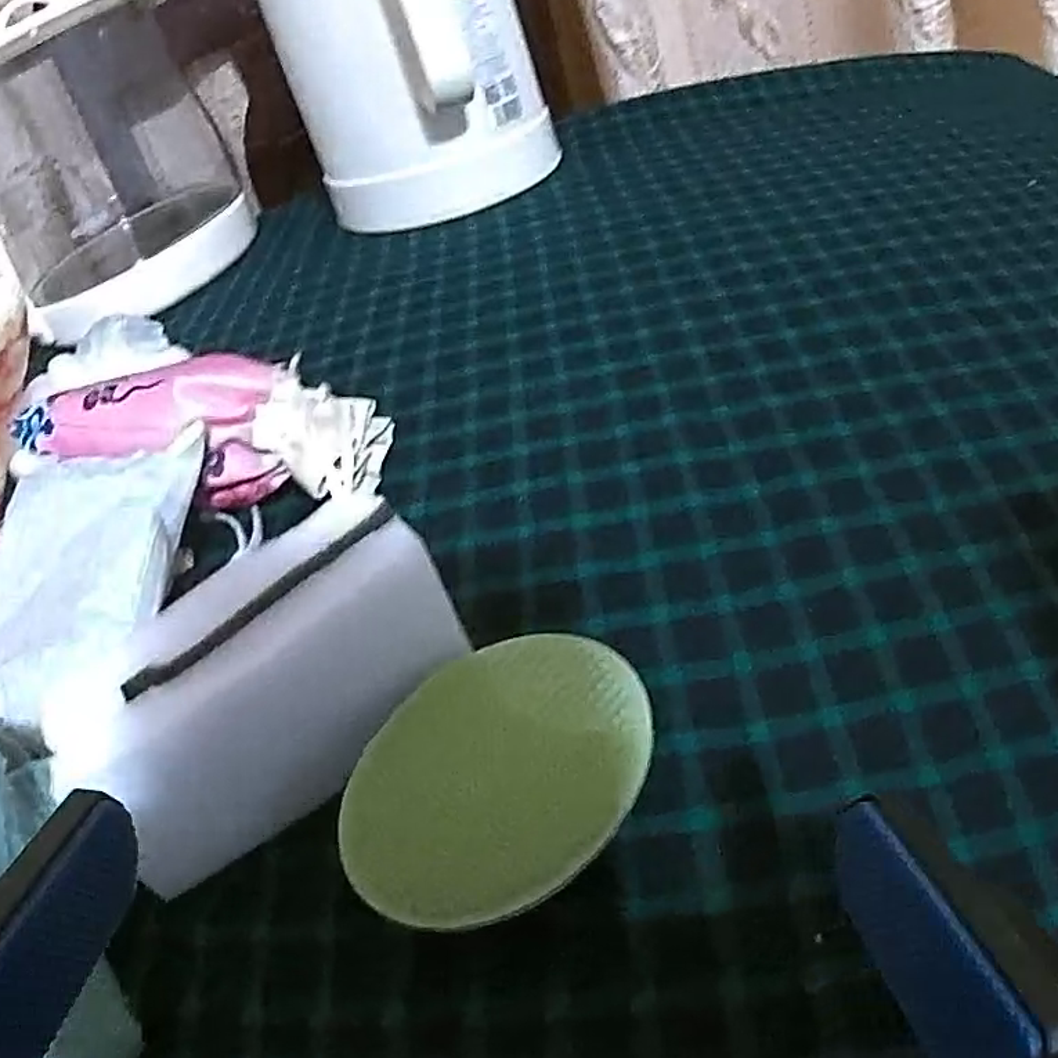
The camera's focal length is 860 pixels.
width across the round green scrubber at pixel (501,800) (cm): 6
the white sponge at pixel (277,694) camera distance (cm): 15
